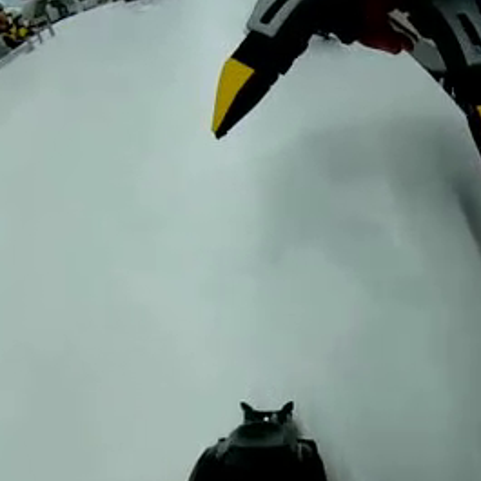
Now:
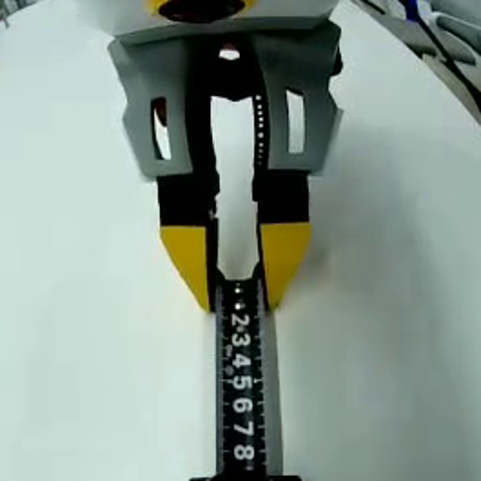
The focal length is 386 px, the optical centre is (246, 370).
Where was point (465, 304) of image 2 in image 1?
[468, 313]
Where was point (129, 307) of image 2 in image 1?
[173, 301]
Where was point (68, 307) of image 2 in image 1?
[117, 298]
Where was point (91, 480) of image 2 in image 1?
[129, 445]
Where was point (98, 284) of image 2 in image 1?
[146, 280]
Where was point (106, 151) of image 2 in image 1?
[153, 164]
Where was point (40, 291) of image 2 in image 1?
[92, 283]
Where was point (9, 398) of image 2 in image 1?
[58, 373]
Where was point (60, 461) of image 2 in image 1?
[102, 429]
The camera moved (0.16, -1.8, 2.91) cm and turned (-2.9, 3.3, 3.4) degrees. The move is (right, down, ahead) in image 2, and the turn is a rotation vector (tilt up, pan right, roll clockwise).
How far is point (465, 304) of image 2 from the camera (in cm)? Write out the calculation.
Same point in image 1: (468, 313)
Lens distortion: too large to triangulate
Depth: about 19.3 cm
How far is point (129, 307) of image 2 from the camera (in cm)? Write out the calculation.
Same point in image 1: (173, 301)
Lens distortion: small
Corrected for the turn = (173, 301) rotated by (2.9, -3.3, -3.4) degrees = (144, 285)
Parallax in y = 285 - 307 = -22 px
Pixels from centre = 285 - 370 = -85 px
Depth = (focal length * move down - pixels from centre * move ahead) / parallax = (386 * (-1.8) - (-85) * 2.91) / (-22) = (-694.8 - (-247.35)) / (-22) = -447.45 / (-22) = 20.3 cm
